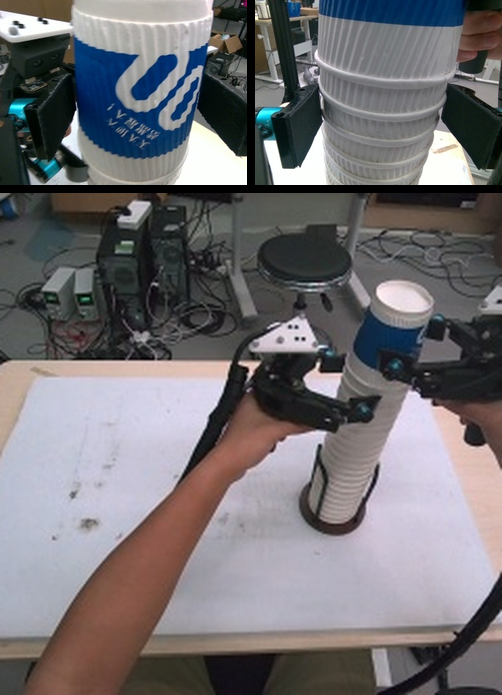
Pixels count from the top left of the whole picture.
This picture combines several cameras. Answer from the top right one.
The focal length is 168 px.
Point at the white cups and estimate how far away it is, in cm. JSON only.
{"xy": [381, 96], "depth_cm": 6.6}
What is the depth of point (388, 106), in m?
0.068
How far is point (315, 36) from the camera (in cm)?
367.0
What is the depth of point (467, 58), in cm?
15.9
